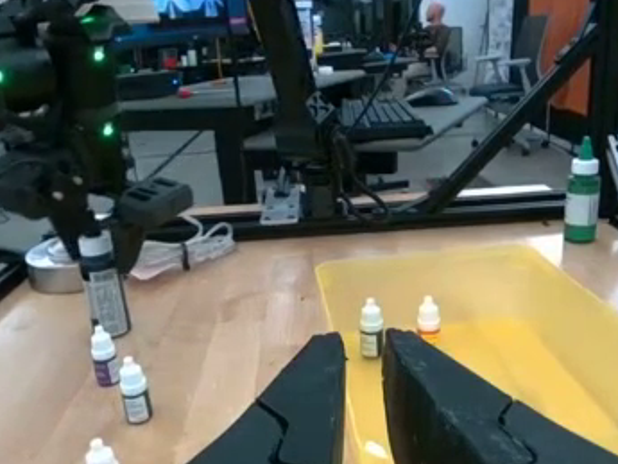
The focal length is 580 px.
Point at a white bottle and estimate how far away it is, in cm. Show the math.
Pixel: (137, 396)
Edges: (128, 356), (140, 423)
Apparent span = √((140 − 128)² + (423 − 356)²) = 68 px
Actual span ≈ 4.8 cm
Distance = focal length × actual span / apparent span = 580 × 4.8 / 68 = 40.9 cm
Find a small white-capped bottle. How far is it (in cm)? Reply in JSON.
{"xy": [104, 353], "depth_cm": 44.6}
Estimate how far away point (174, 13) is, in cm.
134.5
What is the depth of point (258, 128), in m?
1.079
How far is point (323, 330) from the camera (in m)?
0.520
